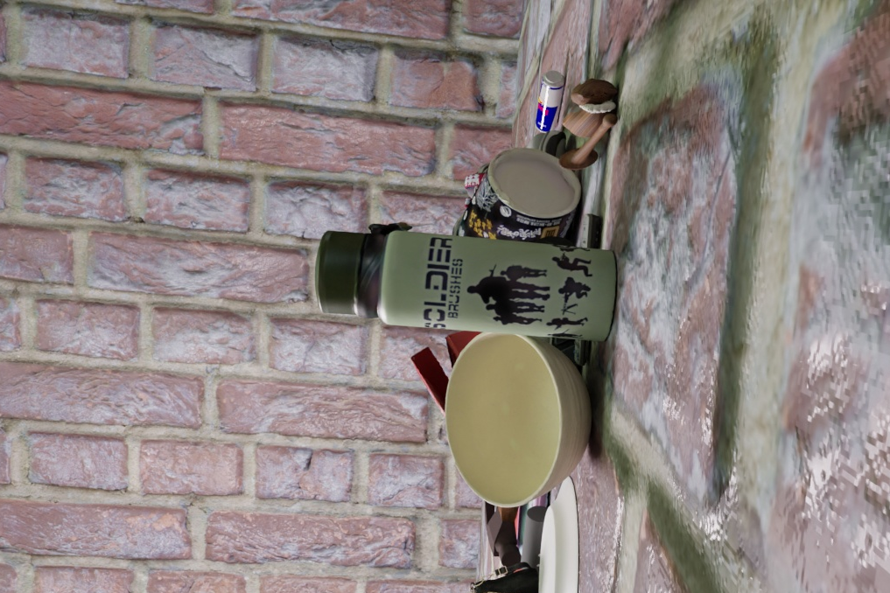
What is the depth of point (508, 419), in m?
0.665
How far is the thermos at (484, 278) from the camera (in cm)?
64.1
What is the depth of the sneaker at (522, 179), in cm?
105.9
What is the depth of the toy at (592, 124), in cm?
71.0
